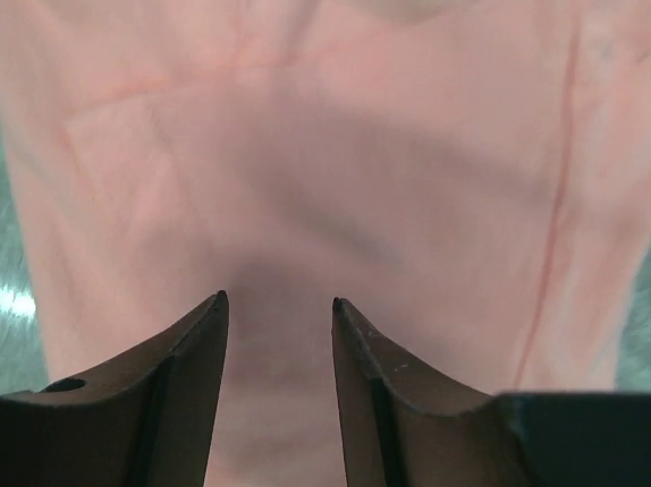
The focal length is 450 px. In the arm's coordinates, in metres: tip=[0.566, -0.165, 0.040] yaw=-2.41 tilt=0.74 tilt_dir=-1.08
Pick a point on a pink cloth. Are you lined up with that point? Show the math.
Pink cloth: pixel (430, 151)
Going straight down, the gripper lands at: (269, 290)
Offset right in the picture ~ 0.062 m
Offset up in the picture ~ 0.054 m
Picture right, in the arm's axes = (cos(yaw), sin(yaw)) = (cos(-2.41), sin(-2.41)) = (-0.744, -0.668)
Picture up, in the arm's axes = (-sin(yaw), cos(yaw)) = (0.668, -0.744)
Move = offset right * picture right + offset up * picture up = 0.062 * (-0.744, -0.668) + 0.054 * (0.668, -0.744) = (-0.010, -0.082) m
Target = tip + move = (0.566, -0.165) + (-0.010, -0.082) = (0.556, -0.247) m
Distance to move = sqrt((-0.010)**2 + (-0.082)**2) = 0.083 m
Lined up (within 0.02 m)? 0.083 >= 0.02, so no
